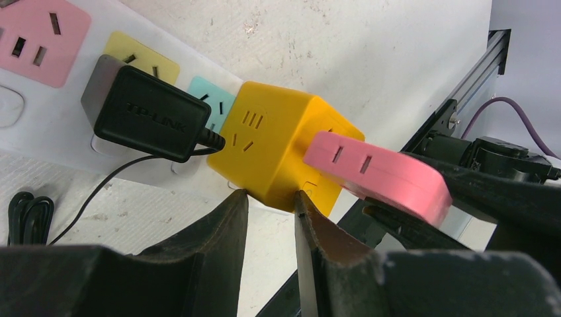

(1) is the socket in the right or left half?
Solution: Left.
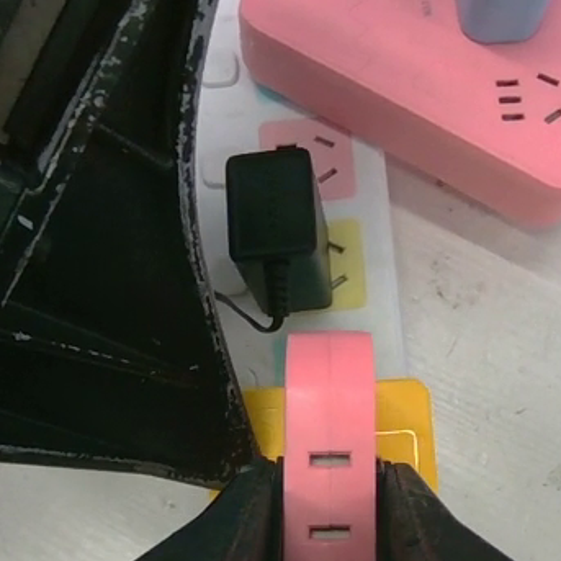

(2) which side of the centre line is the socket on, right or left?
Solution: Right.
